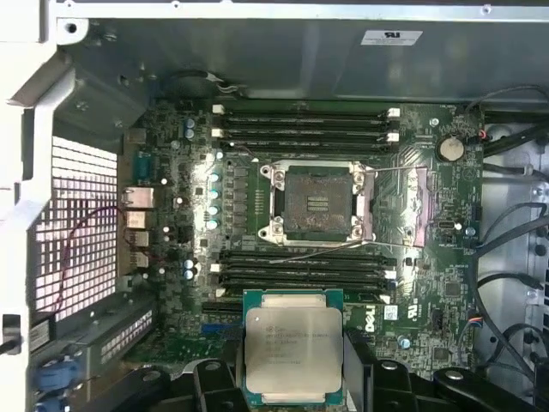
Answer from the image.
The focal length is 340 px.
### What distance is the socket located at (317, 205) from the camera at in inches? Round it. Just the number.
12

### When you look at this picture and think about how far things are from the camera, which would you say is nearer, pixel (85, 179) or pixel (532, 160)?
pixel (85, 179)

### How far does pixel (318, 91) lie from the point of view of this shot in inches? Round it. Just the number.
11

